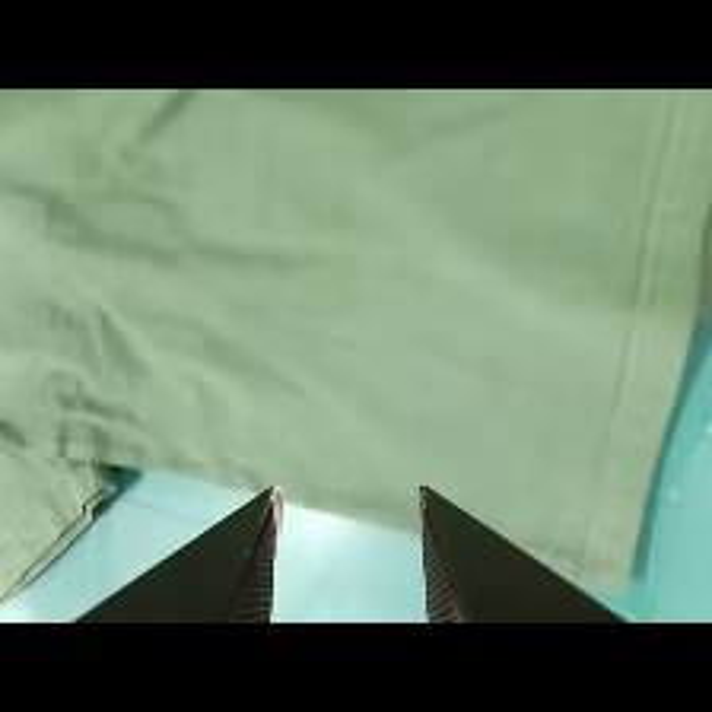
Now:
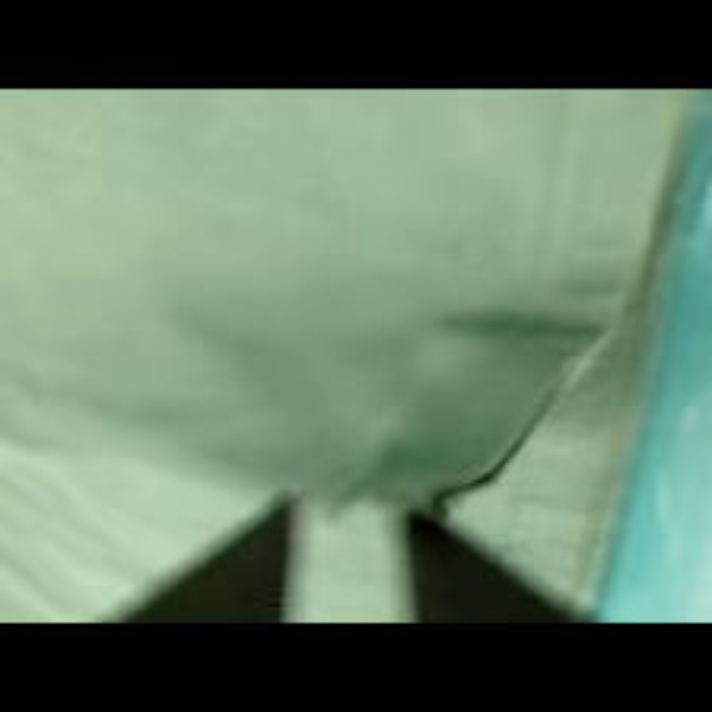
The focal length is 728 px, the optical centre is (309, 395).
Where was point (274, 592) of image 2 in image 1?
on the gripper
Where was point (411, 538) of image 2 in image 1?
on the gripper
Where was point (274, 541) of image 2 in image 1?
on the gripper
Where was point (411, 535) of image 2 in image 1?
on the gripper
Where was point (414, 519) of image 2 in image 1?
on the gripper
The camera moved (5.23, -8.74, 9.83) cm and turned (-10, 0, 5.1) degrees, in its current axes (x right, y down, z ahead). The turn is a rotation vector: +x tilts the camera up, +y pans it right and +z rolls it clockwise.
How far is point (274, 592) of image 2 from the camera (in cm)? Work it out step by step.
In image 1: it moves with the camera, so can't triangulate
Estimated depth ≈ 12.5 cm
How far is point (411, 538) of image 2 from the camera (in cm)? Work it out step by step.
In image 1: it moves with the camera, so can't triangulate
Estimated depth ≈ 13.6 cm
